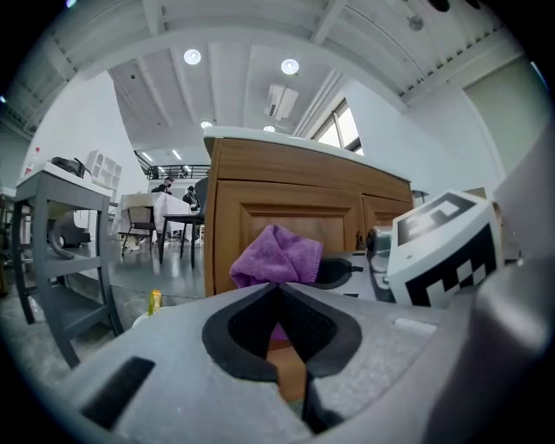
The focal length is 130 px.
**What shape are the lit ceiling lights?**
Round

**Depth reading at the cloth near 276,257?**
5.1 inches

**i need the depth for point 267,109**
165.2 inches

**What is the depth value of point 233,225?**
7.0 inches

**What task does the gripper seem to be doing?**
It seems to be picking up or wiping with a cloth near a wooden cabinet.

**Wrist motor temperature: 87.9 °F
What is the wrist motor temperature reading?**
87.9 °F

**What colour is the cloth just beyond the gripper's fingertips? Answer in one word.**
Purple

